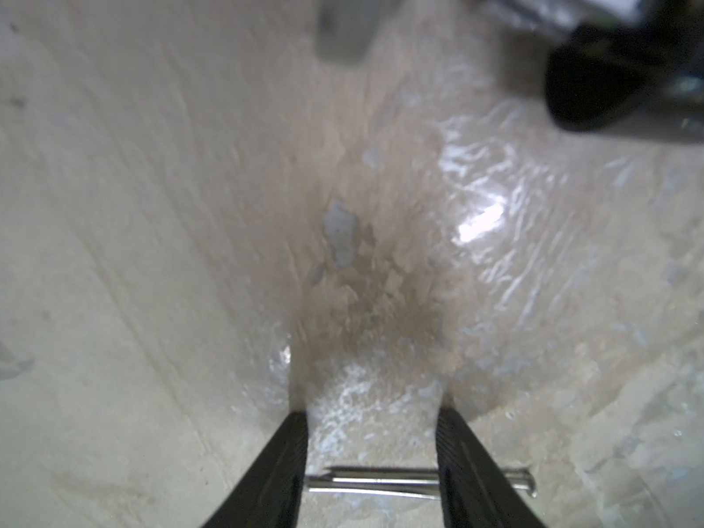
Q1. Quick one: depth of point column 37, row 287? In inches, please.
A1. 3.0 in.

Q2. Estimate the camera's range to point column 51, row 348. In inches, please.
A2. 3.4 in.

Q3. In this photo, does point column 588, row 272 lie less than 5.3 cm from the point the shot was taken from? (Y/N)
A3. N.

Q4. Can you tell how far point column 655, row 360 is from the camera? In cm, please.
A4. 7.7 cm.

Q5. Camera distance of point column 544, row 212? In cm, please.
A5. 6.2 cm.

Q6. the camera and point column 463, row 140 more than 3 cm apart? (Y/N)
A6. Y.

